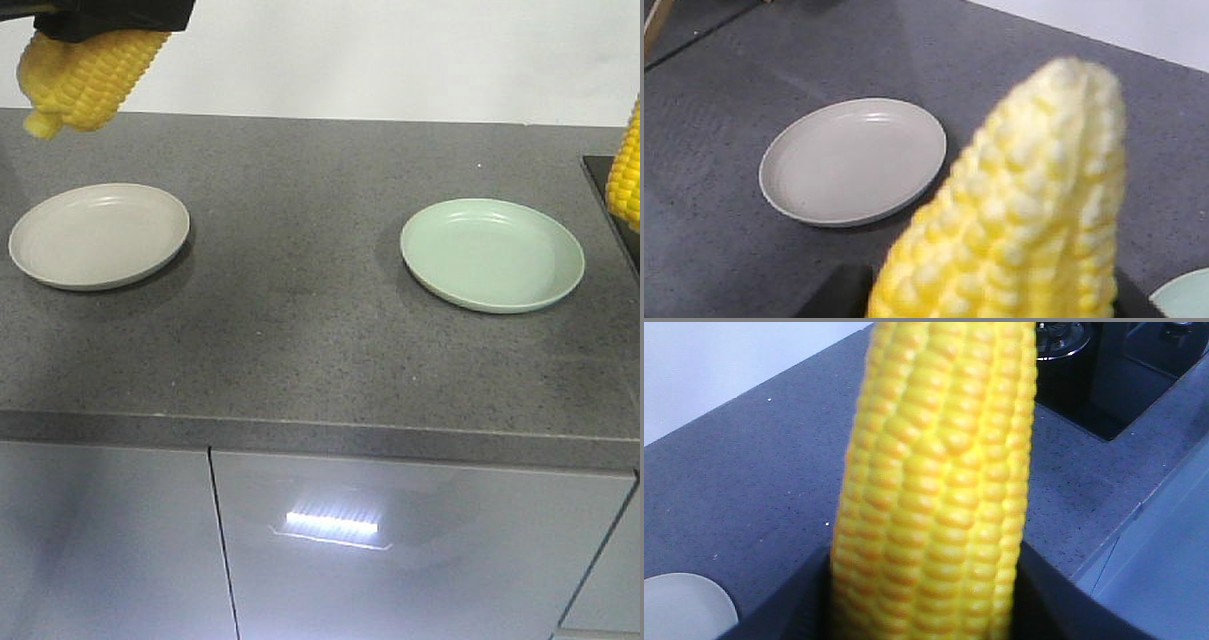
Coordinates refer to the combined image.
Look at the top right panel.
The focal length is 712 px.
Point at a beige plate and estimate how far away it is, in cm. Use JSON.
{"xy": [853, 160], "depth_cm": 80.8}
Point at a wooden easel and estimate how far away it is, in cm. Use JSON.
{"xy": [663, 7], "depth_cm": 99.1}
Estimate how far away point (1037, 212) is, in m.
0.09
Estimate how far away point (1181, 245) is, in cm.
66.0
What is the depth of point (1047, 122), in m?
0.10
